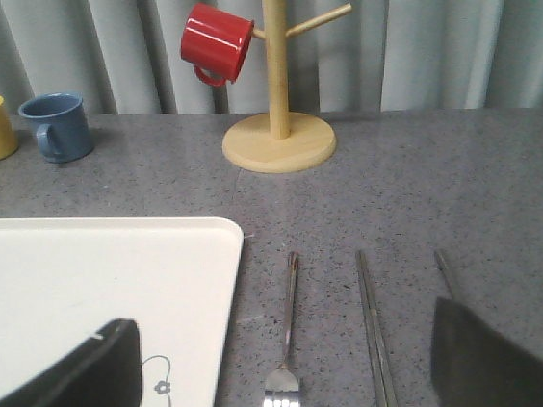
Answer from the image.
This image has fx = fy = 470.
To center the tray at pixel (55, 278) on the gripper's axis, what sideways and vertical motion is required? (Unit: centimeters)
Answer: left by 20.8 centimeters, down by 13.0 centimeters
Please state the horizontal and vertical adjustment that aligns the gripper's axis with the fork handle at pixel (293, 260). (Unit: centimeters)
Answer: right by 0.7 centimeters, down by 11.8 centimeters
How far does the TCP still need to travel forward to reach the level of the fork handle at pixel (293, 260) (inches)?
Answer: ~11.8 inches
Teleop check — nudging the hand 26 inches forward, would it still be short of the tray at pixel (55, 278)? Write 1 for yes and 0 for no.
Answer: 0
